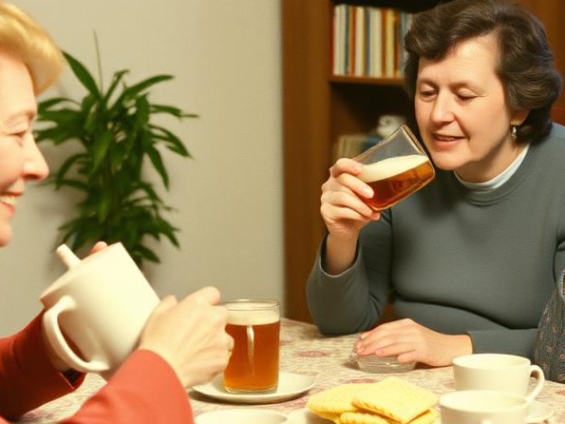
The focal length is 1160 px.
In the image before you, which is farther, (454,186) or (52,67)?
(454,186)

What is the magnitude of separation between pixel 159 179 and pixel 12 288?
0.65 m

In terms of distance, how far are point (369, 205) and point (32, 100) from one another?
77 centimetres

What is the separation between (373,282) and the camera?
211 cm

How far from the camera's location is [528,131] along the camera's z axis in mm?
2121

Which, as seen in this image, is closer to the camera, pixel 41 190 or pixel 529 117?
pixel 529 117

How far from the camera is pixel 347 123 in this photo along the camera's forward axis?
14.0ft

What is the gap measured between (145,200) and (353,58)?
887 millimetres

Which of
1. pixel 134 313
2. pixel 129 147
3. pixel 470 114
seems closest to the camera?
pixel 134 313

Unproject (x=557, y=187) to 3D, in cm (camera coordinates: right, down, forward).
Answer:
(48, -4, 203)

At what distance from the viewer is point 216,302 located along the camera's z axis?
1.25m

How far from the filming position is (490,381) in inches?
52.1

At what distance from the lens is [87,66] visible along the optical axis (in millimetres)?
3889

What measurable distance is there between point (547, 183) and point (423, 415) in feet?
2.84

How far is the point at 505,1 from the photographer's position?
7.21 ft

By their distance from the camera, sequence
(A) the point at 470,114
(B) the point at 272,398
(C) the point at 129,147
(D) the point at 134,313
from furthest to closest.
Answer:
(C) the point at 129,147 → (A) the point at 470,114 → (B) the point at 272,398 → (D) the point at 134,313

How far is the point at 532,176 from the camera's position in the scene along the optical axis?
2061 mm

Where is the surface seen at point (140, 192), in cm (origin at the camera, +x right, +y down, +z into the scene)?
(-50, -7, 402)

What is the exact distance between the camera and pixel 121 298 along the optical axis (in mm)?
1149

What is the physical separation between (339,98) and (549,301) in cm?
259

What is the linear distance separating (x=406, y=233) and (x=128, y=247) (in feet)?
6.07

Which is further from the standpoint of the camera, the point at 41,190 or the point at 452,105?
the point at 41,190

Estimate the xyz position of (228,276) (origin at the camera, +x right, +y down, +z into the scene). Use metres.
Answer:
(-0.20, 0.24, 4.32)
